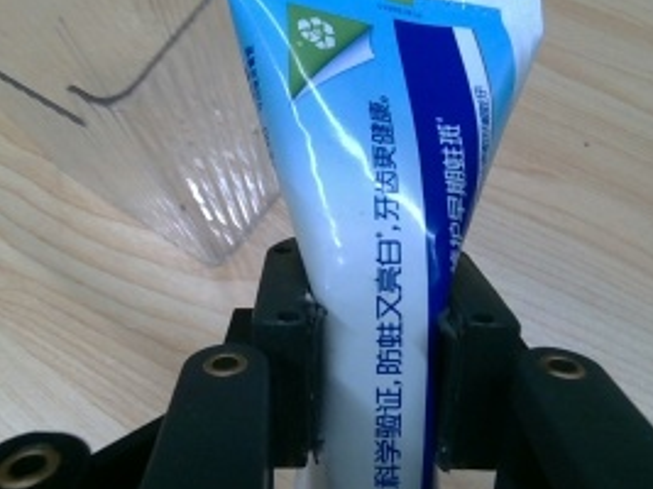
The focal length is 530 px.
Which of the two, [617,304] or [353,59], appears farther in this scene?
[617,304]

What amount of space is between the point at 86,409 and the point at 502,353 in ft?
0.57

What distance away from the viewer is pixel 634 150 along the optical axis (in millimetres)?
232

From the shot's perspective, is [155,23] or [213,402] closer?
[213,402]

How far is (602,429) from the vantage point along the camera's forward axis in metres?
0.06

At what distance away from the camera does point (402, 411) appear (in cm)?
7.9

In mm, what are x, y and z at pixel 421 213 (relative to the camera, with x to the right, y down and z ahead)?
(14, -4, 79)

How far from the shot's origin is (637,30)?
26.1cm

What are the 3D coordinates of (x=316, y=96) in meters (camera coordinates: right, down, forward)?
(-0.002, -0.022, 0.080)

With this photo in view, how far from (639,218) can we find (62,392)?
0.24m

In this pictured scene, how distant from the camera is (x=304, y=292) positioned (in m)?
0.09

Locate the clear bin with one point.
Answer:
[157,128]

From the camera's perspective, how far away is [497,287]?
20.8 centimetres

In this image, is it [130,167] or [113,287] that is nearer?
[130,167]

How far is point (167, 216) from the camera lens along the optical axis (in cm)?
18.4

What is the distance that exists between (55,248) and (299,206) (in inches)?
7.18

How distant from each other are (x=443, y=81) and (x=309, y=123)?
21 mm

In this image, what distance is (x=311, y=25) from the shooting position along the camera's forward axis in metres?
0.08
